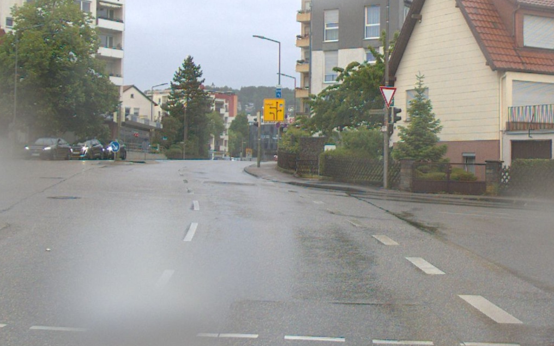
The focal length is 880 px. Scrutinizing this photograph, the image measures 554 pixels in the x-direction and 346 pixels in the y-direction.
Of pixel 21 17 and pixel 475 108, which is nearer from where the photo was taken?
pixel 475 108

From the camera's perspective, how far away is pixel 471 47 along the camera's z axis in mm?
33692

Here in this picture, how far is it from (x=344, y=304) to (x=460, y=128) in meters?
26.8

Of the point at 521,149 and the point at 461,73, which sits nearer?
the point at 521,149

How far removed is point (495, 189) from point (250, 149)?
35.8m

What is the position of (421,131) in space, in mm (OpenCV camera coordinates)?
(5232, -1456, 31674)

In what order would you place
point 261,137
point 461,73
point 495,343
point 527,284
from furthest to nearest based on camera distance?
1. point 261,137
2. point 461,73
3. point 527,284
4. point 495,343

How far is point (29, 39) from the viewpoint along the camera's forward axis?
70579 millimetres

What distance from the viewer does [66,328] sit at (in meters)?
7.46

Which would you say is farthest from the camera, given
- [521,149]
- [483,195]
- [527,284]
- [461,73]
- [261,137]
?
[261,137]

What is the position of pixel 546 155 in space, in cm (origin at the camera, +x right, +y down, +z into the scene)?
(943, -58, 3031)

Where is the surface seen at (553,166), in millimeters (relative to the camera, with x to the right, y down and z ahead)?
(8661, -182, 27073)

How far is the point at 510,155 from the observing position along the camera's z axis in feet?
105

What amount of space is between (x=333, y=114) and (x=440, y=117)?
24.0ft

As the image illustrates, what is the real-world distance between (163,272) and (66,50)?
6436 centimetres

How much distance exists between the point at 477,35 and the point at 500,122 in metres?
3.30

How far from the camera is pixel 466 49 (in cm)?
3407

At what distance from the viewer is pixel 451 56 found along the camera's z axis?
34993mm

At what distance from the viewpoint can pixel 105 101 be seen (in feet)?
255

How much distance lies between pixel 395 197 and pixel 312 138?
26.1 m

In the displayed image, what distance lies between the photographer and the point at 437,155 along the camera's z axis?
104 ft

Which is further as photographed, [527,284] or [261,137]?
[261,137]

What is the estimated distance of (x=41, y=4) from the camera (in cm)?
7487
